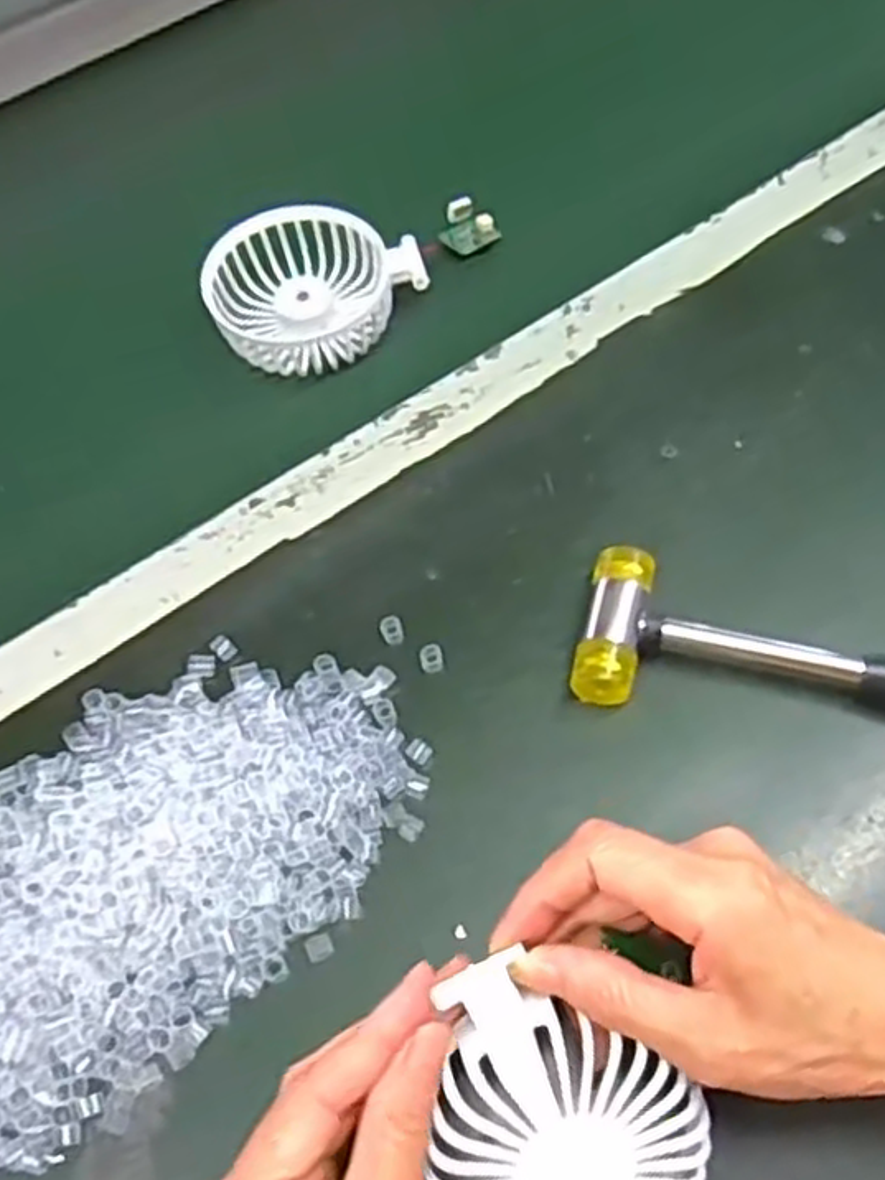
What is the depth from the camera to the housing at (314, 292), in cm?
52.8
